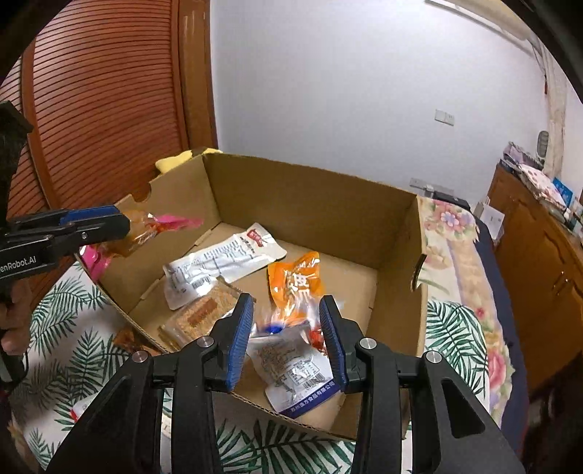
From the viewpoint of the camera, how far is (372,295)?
26.4 cm

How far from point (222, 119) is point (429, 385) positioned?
228.3cm

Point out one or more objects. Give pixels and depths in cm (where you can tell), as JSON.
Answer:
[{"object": "wooden slatted door", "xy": [109, 109]}, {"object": "silver packet", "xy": [299, 371], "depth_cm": 17.5}, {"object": "cracker pack", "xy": [204, 317], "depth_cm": 22.2}, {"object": "open cardboard box", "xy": [313, 193], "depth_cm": 27.4}, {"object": "orange packet", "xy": [297, 280], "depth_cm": 26.1}, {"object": "white packet", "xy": [222, 262], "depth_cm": 28.5}]

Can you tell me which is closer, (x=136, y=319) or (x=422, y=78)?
(x=136, y=319)

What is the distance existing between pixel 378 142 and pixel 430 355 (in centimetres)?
184.0

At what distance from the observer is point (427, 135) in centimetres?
134.5

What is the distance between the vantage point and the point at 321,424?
0.151 meters

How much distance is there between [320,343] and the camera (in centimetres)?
19.5

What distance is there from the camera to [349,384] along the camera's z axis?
65 millimetres

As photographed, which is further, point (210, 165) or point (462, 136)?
point (462, 136)

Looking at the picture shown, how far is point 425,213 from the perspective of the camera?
898 millimetres

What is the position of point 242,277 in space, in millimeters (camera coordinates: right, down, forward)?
(-57, 47, 289)

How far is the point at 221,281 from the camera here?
270 millimetres

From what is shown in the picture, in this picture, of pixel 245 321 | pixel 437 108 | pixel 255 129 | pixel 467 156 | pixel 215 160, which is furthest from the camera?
pixel 255 129

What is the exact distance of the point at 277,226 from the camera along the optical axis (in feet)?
1.093

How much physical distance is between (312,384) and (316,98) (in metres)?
1.833

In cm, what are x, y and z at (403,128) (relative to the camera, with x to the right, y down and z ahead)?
(91.1, -87.6, 140.2)

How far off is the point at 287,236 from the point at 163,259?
18.5 cm
